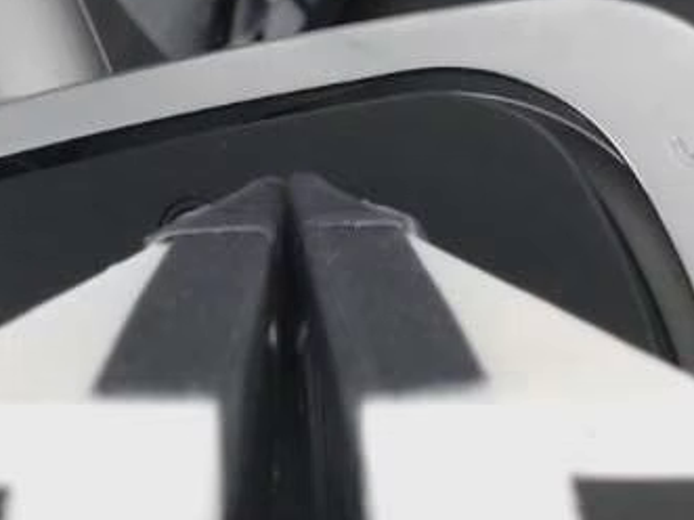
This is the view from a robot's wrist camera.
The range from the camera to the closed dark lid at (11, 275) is 17.2 cm.
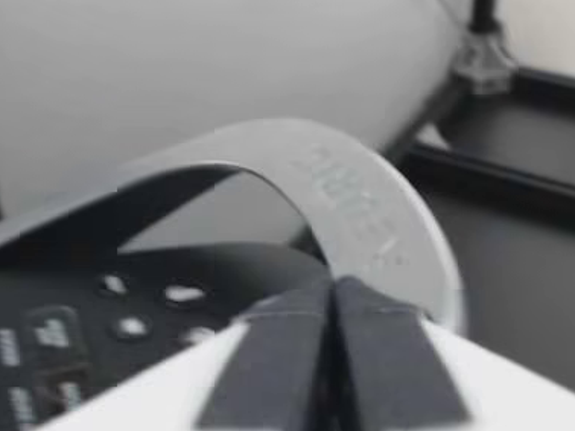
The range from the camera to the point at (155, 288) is 21.2 cm.
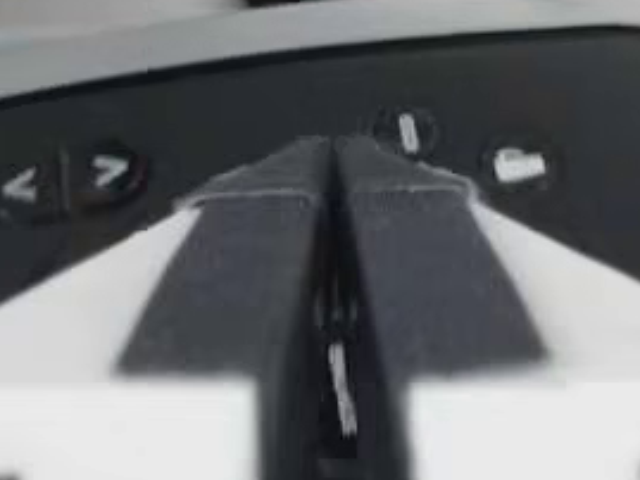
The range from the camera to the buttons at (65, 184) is 20.4 cm.
